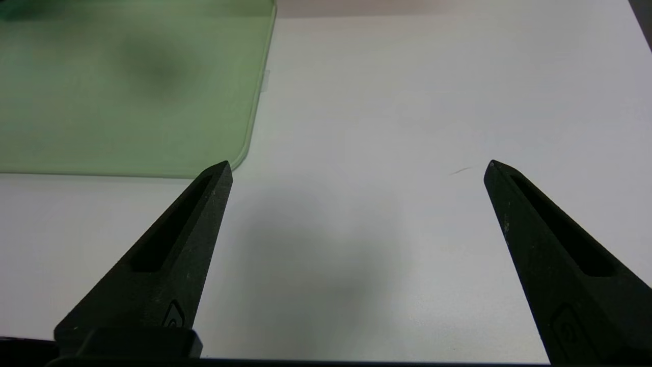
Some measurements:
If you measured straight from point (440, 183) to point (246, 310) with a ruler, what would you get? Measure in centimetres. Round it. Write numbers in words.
Twenty centimetres.

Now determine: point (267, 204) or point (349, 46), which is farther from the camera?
Point (349, 46).

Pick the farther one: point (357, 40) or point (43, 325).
Point (357, 40).

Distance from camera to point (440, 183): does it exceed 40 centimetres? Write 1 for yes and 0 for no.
0

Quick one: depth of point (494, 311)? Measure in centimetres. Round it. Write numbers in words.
Twenty-five centimetres.

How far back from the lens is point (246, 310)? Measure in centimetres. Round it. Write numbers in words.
Twenty-six centimetres.

